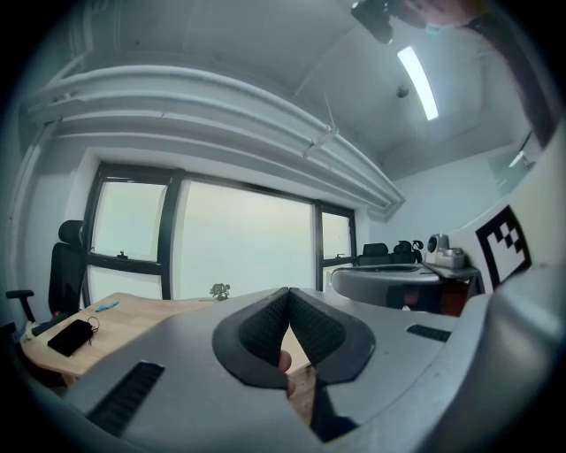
Operator: What's farther from the viewpoint: the spot at pixel x=391, y=160 or the spot at pixel x=209, y=226?
A. the spot at pixel x=391, y=160
B. the spot at pixel x=209, y=226
Robot: A
Operator: what is distance of the spot at pixel x=263, y=164 to the camera
A. 1.2 m
B. 0.7 m
Robot: A
Operator: Please determine how far apart the spot at pixel x=191, y=203 and the spot at pixel x=209, y=226 are.
A. 0.3 m
B. 0.4 m
Robot: A
Operator: What depth does the camera see the spot at pixel x=191, y=203 at?
A. 1.1 m
B. 0.5 m
Robot: A
Operator: Is it the spot at pixel x=376, y=149 or the spot at pixel x=341, y=234 that's closer to the camera?
A. the spot at pixel x=341, y=234
B. the spot at pixel x=376, y=149
Robot: A
Operator: Estimate depth: the spot at pixel x=279, y=175.
A. 1.2 m
B. 0.8 m
Robot: A
Operator: Using depth, how far is the spot at pixel x=341, y=234 from the spot at pixel x=391, y=160?
A. 2.3 m
B. 1.2 m
Robot: A
